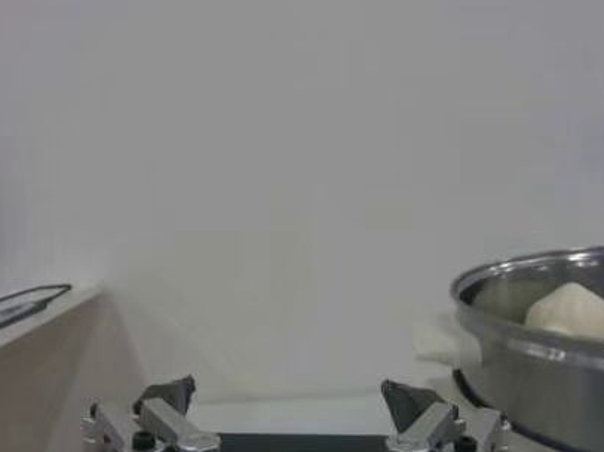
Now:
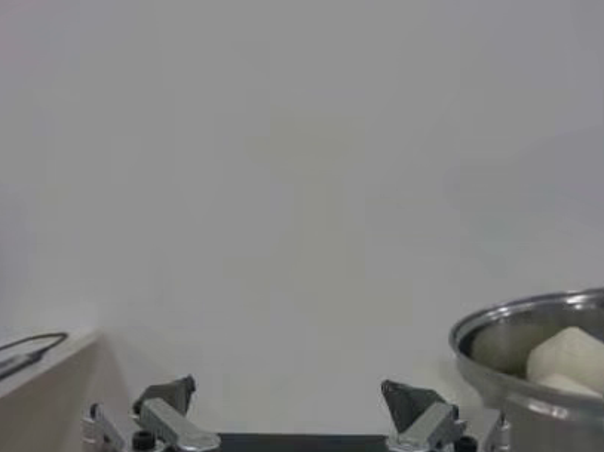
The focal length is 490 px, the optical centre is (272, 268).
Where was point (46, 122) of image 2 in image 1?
[49, 71]
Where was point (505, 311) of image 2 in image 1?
[507, 267]
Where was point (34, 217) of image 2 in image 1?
[37, 168]
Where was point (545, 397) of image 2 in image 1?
[543, 340]
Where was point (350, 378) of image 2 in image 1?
[350, 335]
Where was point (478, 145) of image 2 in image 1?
[487, 103]
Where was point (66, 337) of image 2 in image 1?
[70, 288]
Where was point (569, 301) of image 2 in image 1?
[571, 258]
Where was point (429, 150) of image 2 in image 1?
[437, 107]
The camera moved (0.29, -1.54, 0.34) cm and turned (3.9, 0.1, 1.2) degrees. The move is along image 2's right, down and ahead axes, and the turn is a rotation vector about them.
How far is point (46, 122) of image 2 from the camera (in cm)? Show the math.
In image 1: (49, 71)
Lens distortion: small
With the camera's turn undone = (49, 71) rotated by (-3.9, -0.1, -1.2) degrees = (50, 113)
Parallax in y = 113 - 122 = -9 px, too small to triangulate
Depth by eye: about 71.5 cm
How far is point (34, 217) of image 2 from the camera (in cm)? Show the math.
In image 1: (37, 168)
Lens distortion: small
With the camera's turn undone = (37, 168) rotated by (-3.9, -0.1, -1.2) degrees = (37, 207)
Parallax in y = 207 - 217 = -10 px
Pixels from centre = 207 - 268 = -61 px
Depth = (focal length * move down - pixels from centre * move ahead) / parallax = (490 * (-1.54) - (-61) * 0.34) / (-10) = (-754.6 - (-20.74)) / (-10) = -733.86 / (-10) = 73.4 cm
